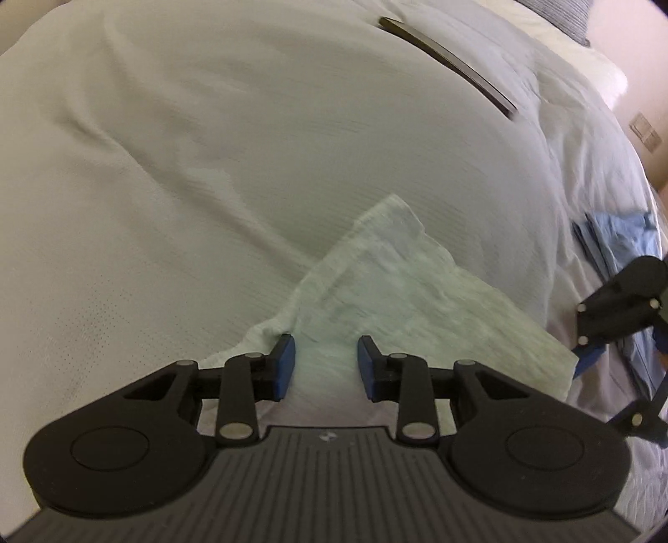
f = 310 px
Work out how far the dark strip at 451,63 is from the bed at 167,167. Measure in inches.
10 in
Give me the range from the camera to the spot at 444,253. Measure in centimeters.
16 cm
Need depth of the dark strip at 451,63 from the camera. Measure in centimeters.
21 cm
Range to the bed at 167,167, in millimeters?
163 mm
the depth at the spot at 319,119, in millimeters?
172 mm
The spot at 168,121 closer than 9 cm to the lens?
no
